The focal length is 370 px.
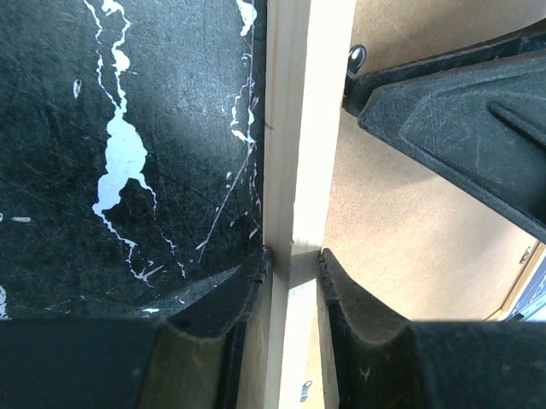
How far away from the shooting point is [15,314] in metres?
0.110

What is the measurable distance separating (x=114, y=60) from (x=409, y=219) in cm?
14.9

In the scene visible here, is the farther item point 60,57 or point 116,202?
point 116,202

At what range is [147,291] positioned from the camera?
0.132m

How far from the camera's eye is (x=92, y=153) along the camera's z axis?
9.8 centimetres

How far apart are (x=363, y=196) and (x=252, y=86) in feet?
0.231

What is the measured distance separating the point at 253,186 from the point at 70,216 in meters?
0.057

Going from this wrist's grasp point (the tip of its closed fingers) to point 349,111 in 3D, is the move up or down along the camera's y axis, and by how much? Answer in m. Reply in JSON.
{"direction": "up", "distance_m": 0.050}

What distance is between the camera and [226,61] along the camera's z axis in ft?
0.341

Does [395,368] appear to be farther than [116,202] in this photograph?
No

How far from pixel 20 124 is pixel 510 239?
33.1 cm

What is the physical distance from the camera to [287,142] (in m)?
0.113

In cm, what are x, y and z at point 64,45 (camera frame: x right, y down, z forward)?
(-4.5, -3.5, 8.3)

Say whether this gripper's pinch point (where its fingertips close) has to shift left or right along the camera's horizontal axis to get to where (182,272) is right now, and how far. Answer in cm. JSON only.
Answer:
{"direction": "left", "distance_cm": 4.1}

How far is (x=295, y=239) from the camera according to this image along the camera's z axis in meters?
0.129

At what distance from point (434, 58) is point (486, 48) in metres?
0.016

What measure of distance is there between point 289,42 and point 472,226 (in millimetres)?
194

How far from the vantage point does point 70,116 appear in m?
0.091

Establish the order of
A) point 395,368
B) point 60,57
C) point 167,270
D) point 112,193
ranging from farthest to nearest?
point 167,270 > point 112,193 > point 60,57 > point 395,368

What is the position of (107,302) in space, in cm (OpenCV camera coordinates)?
(-5.5, 3.3, 12.5)

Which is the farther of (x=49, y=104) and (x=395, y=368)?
(x=49, y=104)

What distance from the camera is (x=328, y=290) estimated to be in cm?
9.6

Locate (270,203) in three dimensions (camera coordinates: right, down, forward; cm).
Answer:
(-0.1, 0.0, 13.5)

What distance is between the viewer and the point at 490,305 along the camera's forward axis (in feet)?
1.206

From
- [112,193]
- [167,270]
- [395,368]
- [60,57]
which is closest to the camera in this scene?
[395,368]

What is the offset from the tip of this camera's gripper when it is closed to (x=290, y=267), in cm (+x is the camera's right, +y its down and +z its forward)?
(-0.2, 0.4, -1.3)

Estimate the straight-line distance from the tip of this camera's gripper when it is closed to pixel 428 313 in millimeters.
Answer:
184
